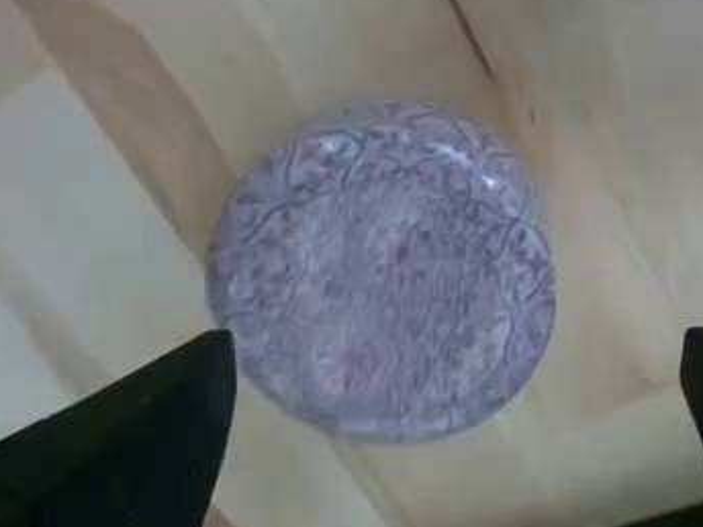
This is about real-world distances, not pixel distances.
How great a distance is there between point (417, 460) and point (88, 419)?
0.129 metres

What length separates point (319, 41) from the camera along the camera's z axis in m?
0.147

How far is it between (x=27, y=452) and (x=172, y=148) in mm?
107

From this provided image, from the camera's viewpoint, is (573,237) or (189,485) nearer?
(189,485)

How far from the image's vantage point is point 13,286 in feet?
0.636

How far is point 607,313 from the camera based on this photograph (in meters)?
0.159

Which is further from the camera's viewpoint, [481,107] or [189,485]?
[481,107]

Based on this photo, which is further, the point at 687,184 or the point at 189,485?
the point at 687,184

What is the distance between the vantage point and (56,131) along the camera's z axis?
17.0 cm

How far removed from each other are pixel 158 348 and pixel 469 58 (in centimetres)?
11.6

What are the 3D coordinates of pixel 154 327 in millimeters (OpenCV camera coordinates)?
(-54, 18, 190)

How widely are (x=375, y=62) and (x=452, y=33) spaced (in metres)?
0.018

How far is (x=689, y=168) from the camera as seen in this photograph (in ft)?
0.462

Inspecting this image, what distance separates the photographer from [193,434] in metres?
0.092

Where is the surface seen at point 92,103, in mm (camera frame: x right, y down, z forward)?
(-61, -38, 165)

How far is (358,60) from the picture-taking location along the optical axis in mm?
147

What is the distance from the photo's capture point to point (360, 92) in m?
0.150

